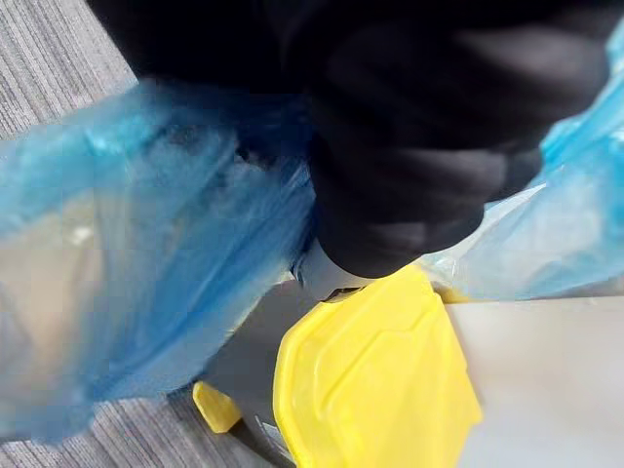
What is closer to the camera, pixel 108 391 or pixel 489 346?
pixel 108 391

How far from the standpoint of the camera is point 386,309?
0.368 m

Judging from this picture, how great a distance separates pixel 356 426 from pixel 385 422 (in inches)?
2.01

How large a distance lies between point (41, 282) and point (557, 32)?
0.142m

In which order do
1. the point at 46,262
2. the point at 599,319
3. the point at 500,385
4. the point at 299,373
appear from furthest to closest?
the point at 500,385 → the point at 599,319 → the point at 299,373 → the point at 46,262

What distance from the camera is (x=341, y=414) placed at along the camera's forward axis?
0.959ft

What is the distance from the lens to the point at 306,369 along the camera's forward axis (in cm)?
28.0

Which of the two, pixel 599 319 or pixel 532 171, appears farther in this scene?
pixel 599 319

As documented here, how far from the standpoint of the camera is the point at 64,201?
0.317ft

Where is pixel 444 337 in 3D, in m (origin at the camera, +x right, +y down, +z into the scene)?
(0.190, 0.148, 0.458)

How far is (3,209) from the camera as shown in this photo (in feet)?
0.328

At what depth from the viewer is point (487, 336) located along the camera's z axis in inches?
19.18

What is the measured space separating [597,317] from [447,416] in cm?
23.8

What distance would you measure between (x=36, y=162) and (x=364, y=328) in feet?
1.000

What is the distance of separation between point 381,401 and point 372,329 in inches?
3.16

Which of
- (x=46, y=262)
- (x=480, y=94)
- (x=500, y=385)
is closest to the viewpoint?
(x=480, y=94)

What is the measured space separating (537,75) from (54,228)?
0.433ft

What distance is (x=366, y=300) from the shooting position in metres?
0.349

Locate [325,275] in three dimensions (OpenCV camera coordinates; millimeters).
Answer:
(1, 10, 91)

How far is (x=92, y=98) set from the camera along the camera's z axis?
553 millimetres

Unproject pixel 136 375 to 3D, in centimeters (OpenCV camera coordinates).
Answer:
(-7.1, 5.2, 11.5)

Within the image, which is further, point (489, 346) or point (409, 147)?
point (489, 346)

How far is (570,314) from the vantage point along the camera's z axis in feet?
1.302
